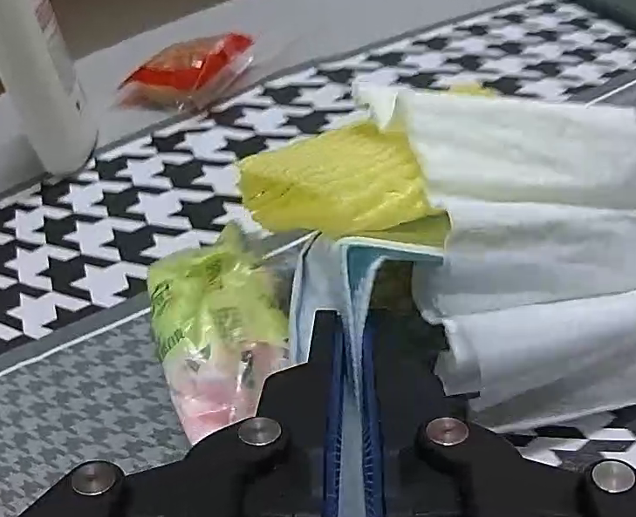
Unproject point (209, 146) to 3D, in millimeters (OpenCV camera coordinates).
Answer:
(-59, -59, 281)

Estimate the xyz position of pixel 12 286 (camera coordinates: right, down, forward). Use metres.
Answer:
(-0.148, 0.018, 0.231)

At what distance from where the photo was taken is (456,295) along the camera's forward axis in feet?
0.40

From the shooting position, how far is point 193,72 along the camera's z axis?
0.30 metres

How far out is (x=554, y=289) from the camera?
13.0 centimetres

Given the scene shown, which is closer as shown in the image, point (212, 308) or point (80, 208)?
point (212, 308)

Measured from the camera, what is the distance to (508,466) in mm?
72

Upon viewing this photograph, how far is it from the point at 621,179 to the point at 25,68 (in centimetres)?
26.9

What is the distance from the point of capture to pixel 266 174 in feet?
0.48

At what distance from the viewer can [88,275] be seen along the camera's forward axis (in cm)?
22.9

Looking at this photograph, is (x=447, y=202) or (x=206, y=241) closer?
(x=447, y=202)

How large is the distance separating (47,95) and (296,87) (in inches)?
5.71

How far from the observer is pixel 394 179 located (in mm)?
127

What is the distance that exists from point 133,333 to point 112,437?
0.148 feet

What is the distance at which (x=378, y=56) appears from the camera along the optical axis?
1.064ft

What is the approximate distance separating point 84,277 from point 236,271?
0.296 feet

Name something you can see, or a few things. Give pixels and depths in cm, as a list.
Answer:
- thin light-blue face mask [311,287]: 13.0 cm
- red packet [189,73]: 29.7 cm
- white pump bottle [23,43]: 22.4 cm
- yellow cloth [338,187]: 13.0 cm

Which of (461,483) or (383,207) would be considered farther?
(383,207)
